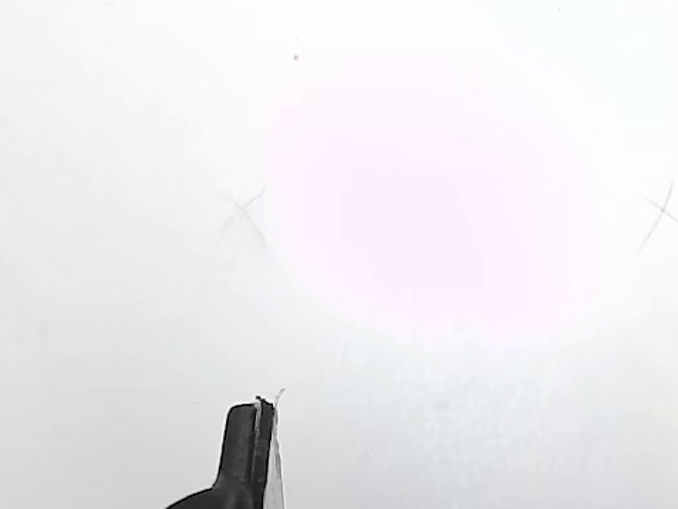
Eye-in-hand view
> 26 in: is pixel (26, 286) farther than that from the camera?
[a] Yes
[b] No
[b] No
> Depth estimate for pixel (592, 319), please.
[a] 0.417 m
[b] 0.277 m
[b] 0.277 m
